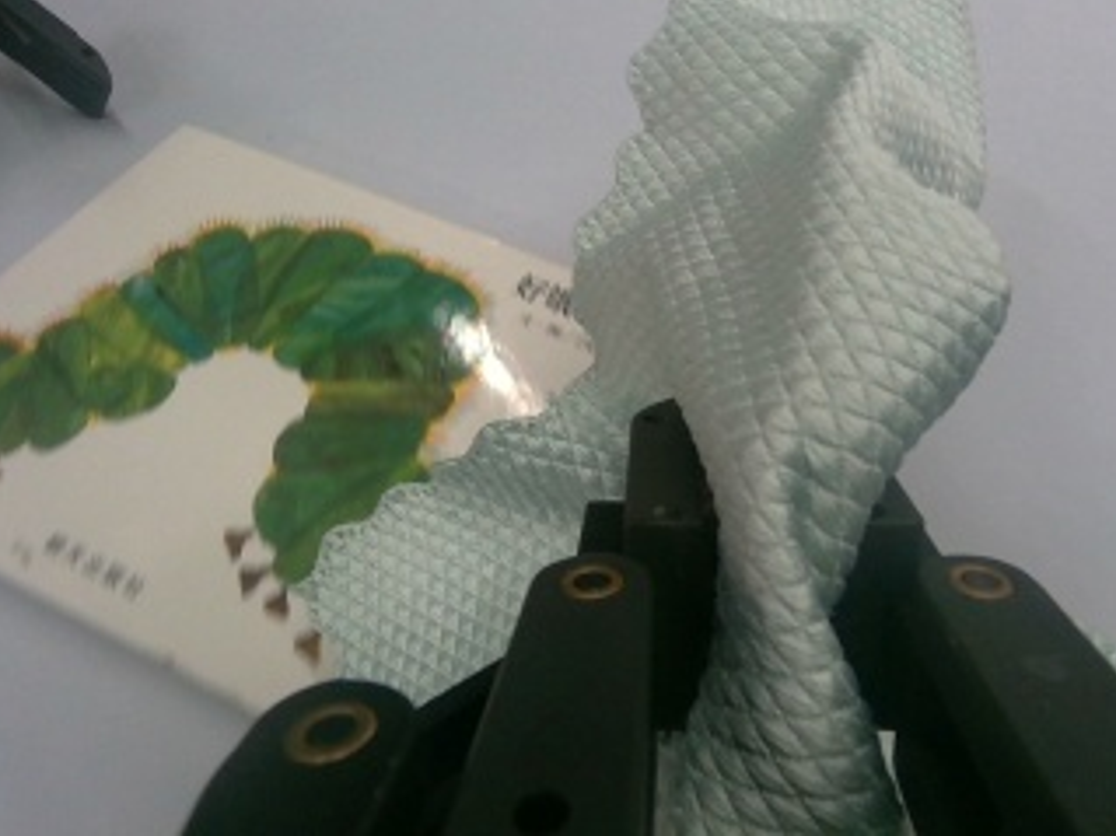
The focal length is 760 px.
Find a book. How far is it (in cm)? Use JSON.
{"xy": [257, 341], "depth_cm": 19.1}
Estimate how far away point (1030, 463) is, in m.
0.198
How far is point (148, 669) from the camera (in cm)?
16.4
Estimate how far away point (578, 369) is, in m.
0.193
